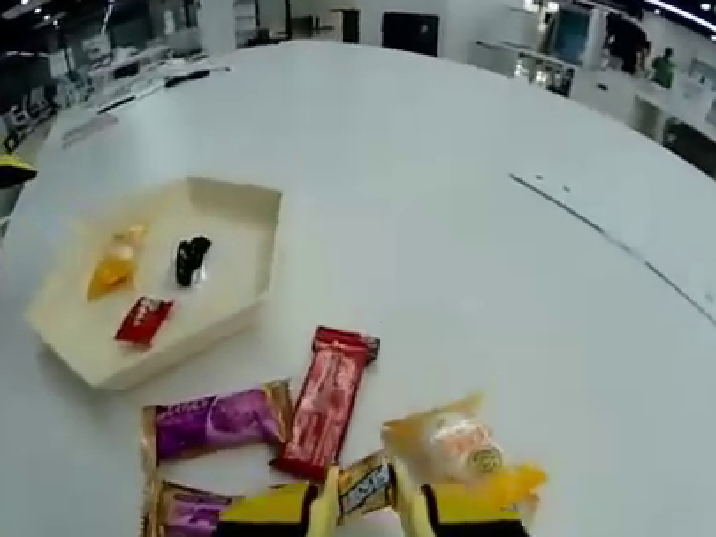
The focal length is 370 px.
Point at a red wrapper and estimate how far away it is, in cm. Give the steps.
Location: (342, 354)
Endpoints: (300, 395), (350, 412)
Size in the image = √((350 − 300)² + (412 − 395)²) = 53 px
Real size ≈ 2.7 cm
Depth = focal length × real size ÷ size in the image = 370 × 2.7 ÷ 53 = 18.8 cm
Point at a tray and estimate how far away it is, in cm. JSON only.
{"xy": [236, 216], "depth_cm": 29.2}
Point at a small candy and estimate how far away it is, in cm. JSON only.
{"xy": [257, 415], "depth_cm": 16.8}
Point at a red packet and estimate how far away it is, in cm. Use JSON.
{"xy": [151, 313], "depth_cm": 21.0}
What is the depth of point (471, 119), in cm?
50.6
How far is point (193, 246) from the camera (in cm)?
25.4
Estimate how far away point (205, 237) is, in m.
0.279
